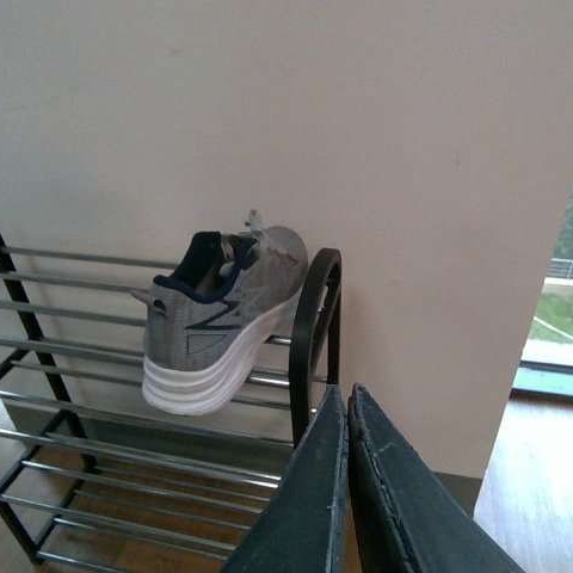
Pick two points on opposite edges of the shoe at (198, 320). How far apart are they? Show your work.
Actual size ≈ 18.9 cm
Opposite edges: (146, 402), (261, 223)
Apparent size = √((261 - 146)² + (402 - 223)²) = 213 px
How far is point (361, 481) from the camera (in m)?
0.082
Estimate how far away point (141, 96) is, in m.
0.528
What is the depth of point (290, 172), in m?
0.543
